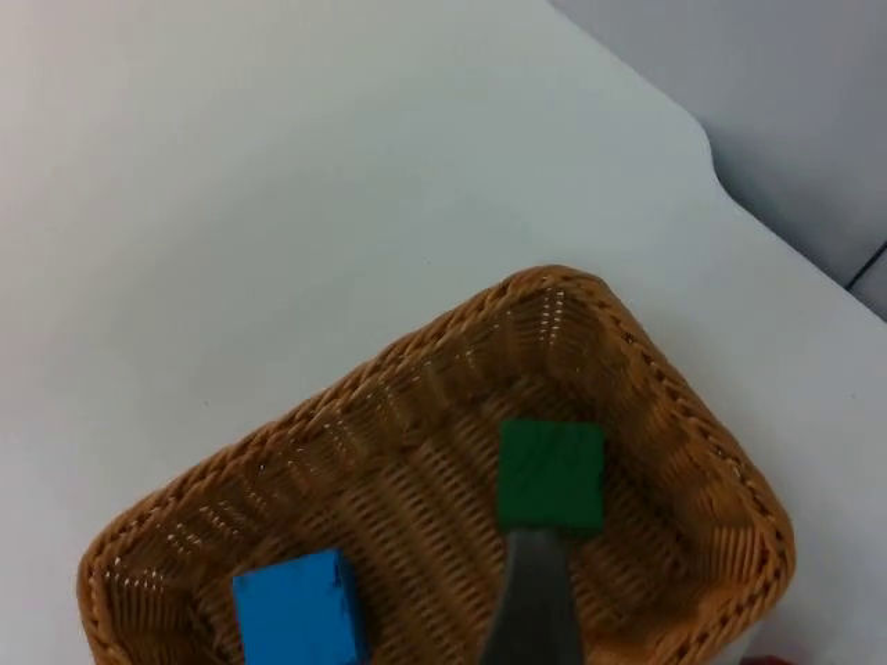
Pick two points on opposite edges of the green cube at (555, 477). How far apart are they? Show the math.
Actual size: about 4.8 cm
Edges: (498, 474), (601, 480)
Apparent size = sqrt((601 - 498)^2 + (480 - 474)^2) = 103 px
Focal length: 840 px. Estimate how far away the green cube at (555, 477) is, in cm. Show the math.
Depth = focal length * actual size / apparent size = 840 * 4.8 / 103 = 39.1 cm
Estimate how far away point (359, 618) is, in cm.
40.7
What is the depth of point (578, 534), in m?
0.412
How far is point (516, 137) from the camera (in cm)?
54.3
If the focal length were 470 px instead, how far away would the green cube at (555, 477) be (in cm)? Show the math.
Depth = focal length * actual size / apparent size = 470 * 4.8 / 103 = 21.9 cm
